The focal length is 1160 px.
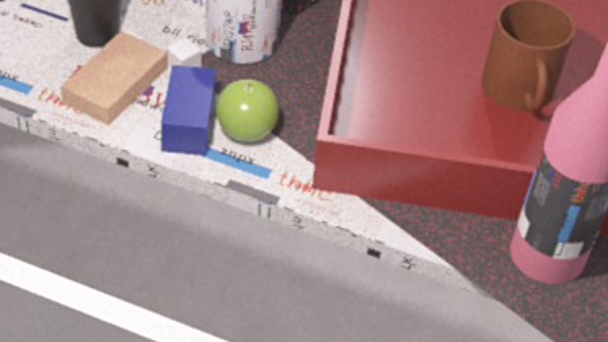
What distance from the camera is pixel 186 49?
131.5 cm

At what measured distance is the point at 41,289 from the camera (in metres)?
0.843

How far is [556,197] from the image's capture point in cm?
107.9

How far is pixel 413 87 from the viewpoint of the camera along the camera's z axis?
1.338m

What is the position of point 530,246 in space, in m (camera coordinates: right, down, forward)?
(0.222, 0.074, 1.142)

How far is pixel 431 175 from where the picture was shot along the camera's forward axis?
3.883 feet

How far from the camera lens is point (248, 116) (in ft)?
4.002

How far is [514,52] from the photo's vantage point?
1.270 metres

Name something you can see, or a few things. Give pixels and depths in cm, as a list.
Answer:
- bottle [581, 163]: 103.8 cm

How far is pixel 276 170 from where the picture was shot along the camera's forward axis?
1.240 meters
